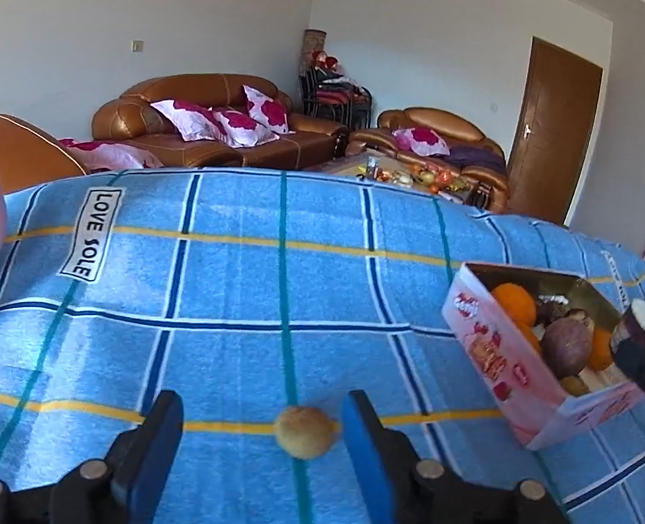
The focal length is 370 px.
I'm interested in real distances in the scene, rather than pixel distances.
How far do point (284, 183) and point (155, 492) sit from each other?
11.16 inches

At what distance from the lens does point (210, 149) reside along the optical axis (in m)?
1.86

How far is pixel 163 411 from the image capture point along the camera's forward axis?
0.09 metres

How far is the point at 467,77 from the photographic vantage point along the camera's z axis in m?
3.50

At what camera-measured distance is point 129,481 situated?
59 mm

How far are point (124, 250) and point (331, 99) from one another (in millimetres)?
3732

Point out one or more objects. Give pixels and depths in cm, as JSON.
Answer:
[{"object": "box", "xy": [504, 358], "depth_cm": 21.7}, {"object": "small round tan fruit", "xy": [307, 431], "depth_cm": 15.2}]

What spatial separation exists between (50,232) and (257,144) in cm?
223.0

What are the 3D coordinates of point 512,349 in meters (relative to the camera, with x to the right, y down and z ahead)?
(0.126, 0.052, 0.210)

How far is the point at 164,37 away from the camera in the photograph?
216.5 cm

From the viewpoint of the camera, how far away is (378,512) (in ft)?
0.23

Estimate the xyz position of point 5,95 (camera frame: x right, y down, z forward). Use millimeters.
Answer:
(-1651, -1016, 1279)

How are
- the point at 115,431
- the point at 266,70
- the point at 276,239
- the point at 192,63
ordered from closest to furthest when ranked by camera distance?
the point at 115,431, the point at 276,239, the point at 192,63, the point at 266,70

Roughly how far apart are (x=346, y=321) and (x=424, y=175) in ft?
5.97

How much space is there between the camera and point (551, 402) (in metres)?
0.17

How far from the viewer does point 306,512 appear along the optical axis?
0.13 m

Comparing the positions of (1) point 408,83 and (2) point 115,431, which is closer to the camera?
(2) point 115,431

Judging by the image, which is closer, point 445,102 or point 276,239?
point 276,239
